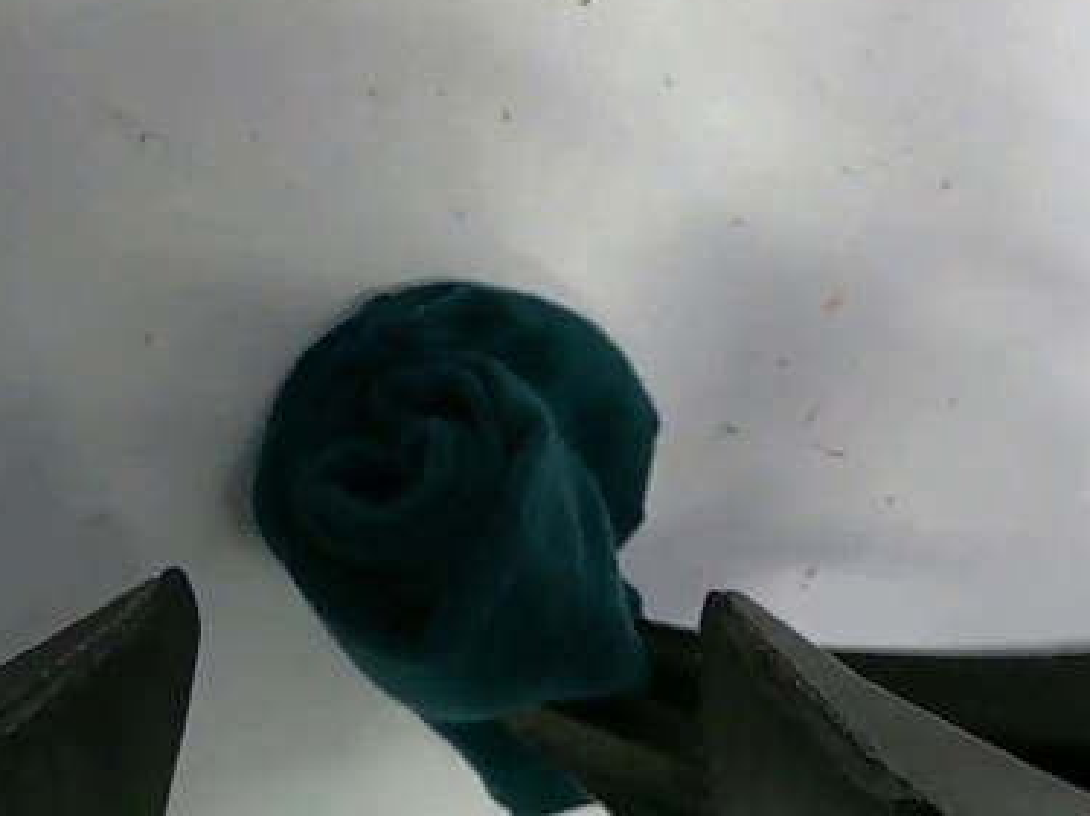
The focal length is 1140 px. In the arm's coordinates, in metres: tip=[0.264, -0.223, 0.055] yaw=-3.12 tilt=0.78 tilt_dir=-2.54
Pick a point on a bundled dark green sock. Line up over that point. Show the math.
Bundled dark green sock: at (451, 474)
Spot straight below the gripper: (389, 568)
Gap right in the picture ≈ 0.010 m
Gap up in the picture ≈ 0.013 m
Picture right, in the arm's axes = (cos(yaw), sin(yaw)) = (cos(-3.12), sin(-3.12)) = (-1.000, -0.022)
Picture up, in the arm's axes = (-sin(yaw), cos(yaw)) = (0.022, -1.000)
Move = gap right × picture right + gap up × picture up = 0.010 × (-1.000, -0.022) + 0.013 × (0.022, -1.000) = (-0.010, -0.013) m
Goal = tip + move = (0.264, -0.223) + (-0.010, -0.013) = (0.254, -0.236) m
Distance to move = √((-0.010)² + (-0.013)²) = 0.016 m
Lined up before moving (within 0.02 m)? 0.016 < 0.02, so yes
